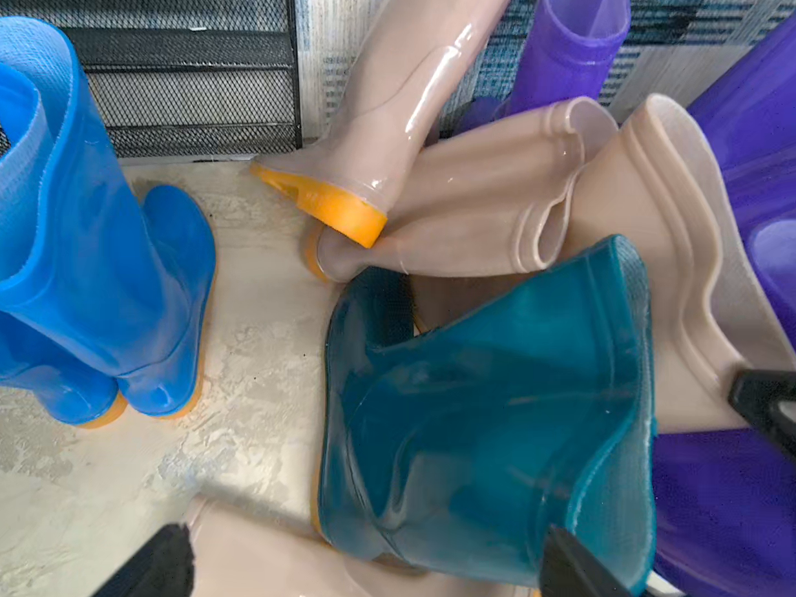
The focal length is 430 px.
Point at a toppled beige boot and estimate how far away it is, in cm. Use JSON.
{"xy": [649, 191], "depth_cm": 22.7}
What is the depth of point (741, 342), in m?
0.18
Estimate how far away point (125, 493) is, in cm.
37.5
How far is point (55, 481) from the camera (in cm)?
37.5
